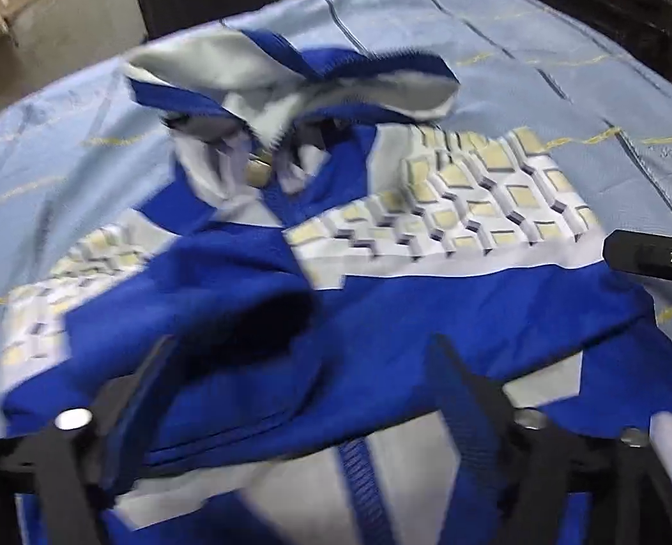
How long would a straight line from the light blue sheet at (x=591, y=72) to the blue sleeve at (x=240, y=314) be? 441 mm
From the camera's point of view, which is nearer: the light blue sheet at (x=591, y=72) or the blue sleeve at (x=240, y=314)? the blue sleeve
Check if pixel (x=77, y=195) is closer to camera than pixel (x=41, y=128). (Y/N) Y
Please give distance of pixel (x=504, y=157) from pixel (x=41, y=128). 547 mm
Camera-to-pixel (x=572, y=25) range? 407 mm
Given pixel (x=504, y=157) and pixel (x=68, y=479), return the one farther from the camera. pixel (x=504, y=157)
